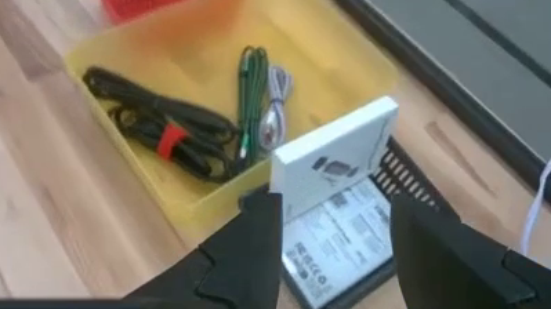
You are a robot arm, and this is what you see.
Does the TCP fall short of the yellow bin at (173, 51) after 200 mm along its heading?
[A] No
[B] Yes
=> [B] Yes
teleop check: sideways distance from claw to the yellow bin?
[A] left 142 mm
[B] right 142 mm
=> [A] left 142 mm
